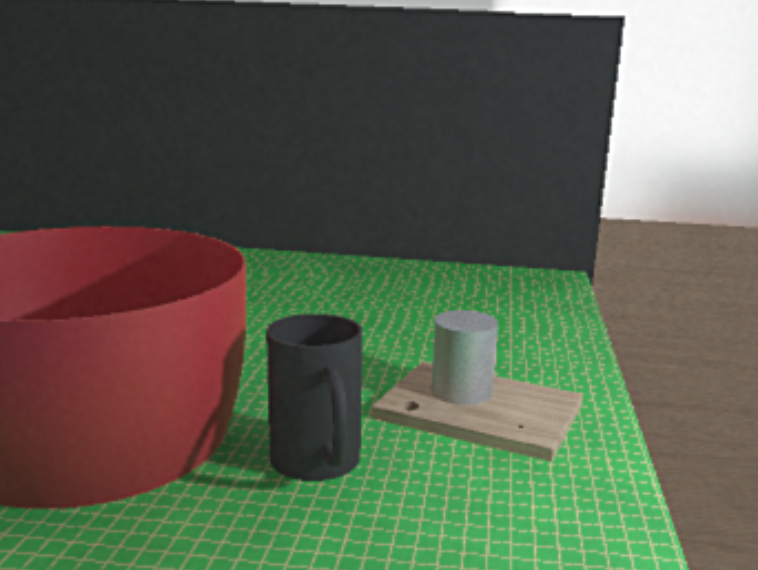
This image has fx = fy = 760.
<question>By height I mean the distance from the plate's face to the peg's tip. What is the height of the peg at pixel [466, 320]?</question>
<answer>approximately 7 cm</answer>
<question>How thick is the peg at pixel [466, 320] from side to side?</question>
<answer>approximately 5 cm</answer>
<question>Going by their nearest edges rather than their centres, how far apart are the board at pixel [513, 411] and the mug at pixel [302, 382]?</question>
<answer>approximately 4 cm</answer>
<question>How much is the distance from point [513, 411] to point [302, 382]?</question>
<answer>approximately 20 cm</answer>
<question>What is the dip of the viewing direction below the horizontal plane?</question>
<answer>approximately 17°</answer>
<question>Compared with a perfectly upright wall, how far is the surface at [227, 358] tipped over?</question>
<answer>approximately 5°</answer>
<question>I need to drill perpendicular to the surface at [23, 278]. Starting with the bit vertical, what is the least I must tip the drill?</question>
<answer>approximately 88°</answer>
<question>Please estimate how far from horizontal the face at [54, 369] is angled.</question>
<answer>approximately 89°</answer>
